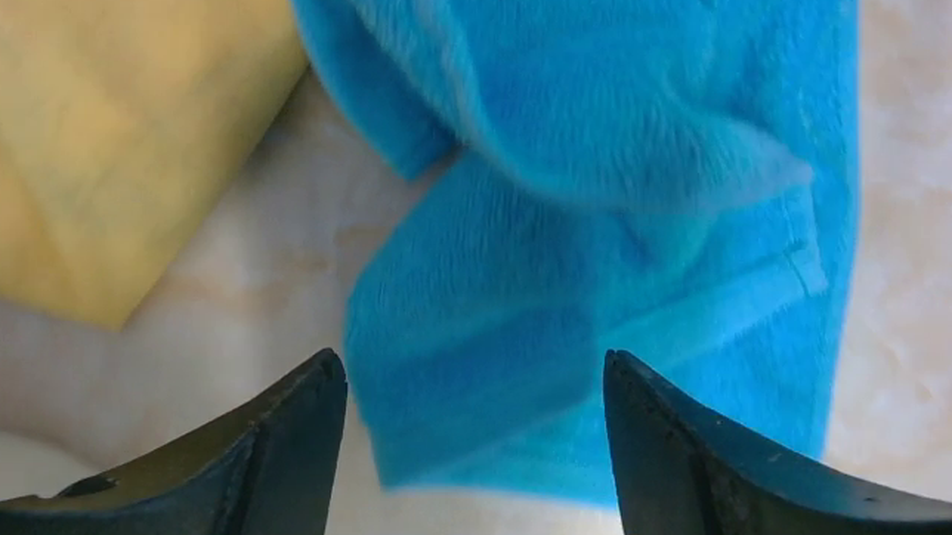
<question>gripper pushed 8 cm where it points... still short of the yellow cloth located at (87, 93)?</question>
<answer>No.</answer>
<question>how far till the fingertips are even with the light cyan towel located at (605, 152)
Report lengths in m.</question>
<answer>Roughly 0.017 m.</answer>
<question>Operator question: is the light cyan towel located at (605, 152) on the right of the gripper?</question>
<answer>Yes.</answer>
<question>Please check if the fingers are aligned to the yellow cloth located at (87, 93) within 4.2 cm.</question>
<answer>No.</answer>
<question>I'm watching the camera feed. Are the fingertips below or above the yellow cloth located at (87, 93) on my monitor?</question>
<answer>Below.</answer>
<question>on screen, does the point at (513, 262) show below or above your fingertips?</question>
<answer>Above.</answer>
